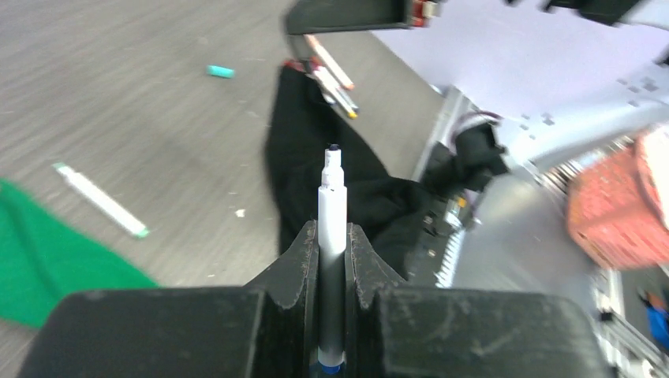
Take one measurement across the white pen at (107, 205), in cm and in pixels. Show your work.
Actual size ~ 11.6 cm
Edge pixels: (55, 163), (146, 236)
Apparent size = sqrt((146 - 55)**2 + (236 - 163)**2) = 117 px
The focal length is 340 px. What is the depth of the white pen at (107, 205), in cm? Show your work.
Depth = focal length * actual size / apparent size = 340 * 11.6 / 117 = 33.7 cm
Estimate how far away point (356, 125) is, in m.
0.582
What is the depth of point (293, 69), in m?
0.545
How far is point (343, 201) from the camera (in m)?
0.106
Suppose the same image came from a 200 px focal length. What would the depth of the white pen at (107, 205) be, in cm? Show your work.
Depth = focal length * actual size / apparent size = 200 * 11.6 / 117 = 19.8 cm
